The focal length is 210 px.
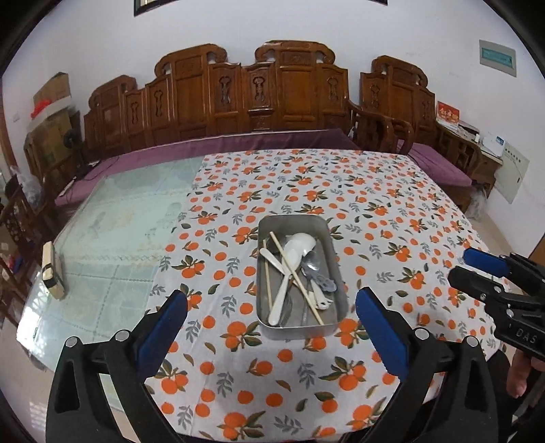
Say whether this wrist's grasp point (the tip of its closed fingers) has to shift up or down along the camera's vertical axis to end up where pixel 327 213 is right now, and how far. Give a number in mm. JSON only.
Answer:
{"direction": "up", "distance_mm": 78}

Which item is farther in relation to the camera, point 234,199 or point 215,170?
point 215,170

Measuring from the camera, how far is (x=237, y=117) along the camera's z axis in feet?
3.960

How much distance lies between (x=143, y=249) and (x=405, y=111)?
1.771m

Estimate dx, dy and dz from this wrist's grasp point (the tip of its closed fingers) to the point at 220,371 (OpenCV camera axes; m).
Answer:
(-0.071, 0.158, 0.106)

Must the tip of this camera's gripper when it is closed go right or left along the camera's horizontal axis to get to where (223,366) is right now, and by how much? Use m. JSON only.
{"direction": "left", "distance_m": 0.067}

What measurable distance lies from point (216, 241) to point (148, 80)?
4.907ft

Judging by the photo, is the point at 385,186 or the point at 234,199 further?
the point at 385,186

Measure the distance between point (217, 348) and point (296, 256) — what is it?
193 millimetres

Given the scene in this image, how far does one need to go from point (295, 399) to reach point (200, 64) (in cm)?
161.6

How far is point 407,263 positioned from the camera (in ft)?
1.165

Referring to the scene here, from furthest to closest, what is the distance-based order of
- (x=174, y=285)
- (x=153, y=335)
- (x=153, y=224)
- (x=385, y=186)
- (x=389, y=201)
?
(x=385, y=186), (x=389, y=201), (x=153, y=224), (x=174, y=285), (x=153, y=335)

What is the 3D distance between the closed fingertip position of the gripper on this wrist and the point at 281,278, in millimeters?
217

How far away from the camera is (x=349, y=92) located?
1.167 metres

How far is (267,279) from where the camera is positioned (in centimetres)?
34.3

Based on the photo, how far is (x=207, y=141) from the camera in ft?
3.818

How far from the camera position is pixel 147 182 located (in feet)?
2.049

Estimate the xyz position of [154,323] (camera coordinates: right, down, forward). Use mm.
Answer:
(-53, 41, 76)

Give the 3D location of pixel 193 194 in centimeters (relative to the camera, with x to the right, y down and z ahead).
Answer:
(-21.5, -10.2, 54.2)

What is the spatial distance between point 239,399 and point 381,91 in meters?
1.728

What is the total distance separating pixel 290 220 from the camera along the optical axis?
0.392 metres

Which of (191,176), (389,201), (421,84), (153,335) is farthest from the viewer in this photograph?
(421,84)

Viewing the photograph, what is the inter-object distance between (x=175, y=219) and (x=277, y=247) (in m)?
0.282

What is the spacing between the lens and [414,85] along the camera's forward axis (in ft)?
3.348

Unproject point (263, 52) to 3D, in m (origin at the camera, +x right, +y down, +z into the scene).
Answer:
(-0.058, -1.149, 0.980)

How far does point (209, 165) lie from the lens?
2.184 ft

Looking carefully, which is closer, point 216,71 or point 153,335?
point 153,335
